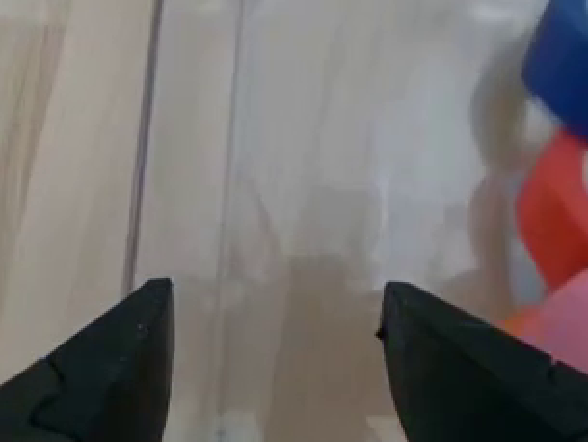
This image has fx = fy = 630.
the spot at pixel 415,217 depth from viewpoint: 20.5 centimeters
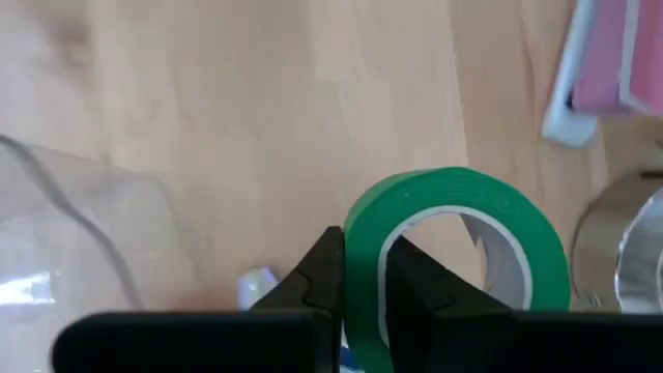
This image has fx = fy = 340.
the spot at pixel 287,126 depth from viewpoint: 21.9 centimeters
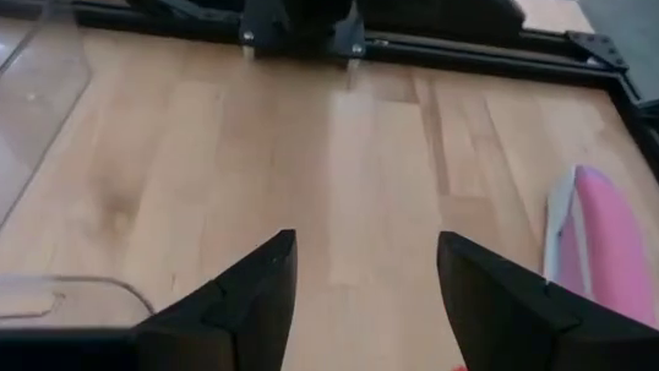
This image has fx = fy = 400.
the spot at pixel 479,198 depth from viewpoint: 34.5 centimeters
